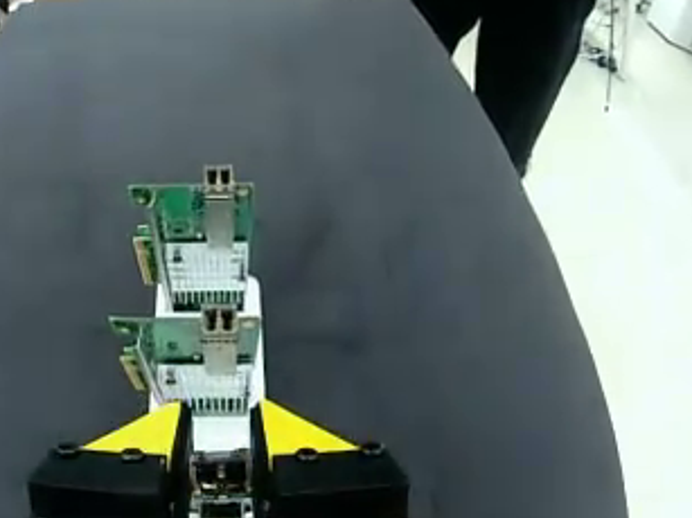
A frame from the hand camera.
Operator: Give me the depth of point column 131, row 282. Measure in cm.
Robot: 34.8 centimetres.
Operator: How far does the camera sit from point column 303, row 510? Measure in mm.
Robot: 78 millimetres.
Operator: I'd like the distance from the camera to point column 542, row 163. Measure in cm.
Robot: 180.4 centimetres.
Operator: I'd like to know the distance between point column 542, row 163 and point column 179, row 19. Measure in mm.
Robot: 1604 millimetres.
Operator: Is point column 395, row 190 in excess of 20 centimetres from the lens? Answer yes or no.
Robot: Yes.
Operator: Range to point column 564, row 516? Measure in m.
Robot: 0.301 metres.
